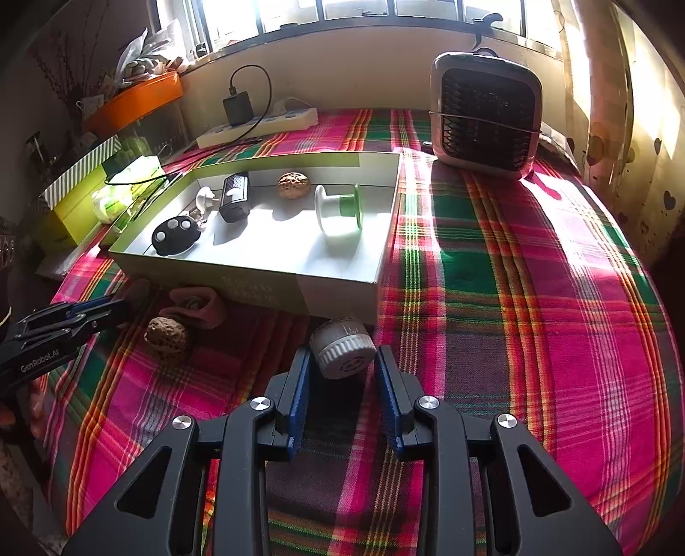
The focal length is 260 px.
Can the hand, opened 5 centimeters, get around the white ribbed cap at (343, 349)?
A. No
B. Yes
B
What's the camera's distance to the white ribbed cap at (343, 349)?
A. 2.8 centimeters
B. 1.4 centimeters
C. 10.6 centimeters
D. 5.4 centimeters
C
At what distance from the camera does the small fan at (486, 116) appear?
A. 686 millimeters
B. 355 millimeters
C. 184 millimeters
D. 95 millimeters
C
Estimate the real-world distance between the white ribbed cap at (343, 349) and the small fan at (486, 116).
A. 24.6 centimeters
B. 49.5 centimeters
A
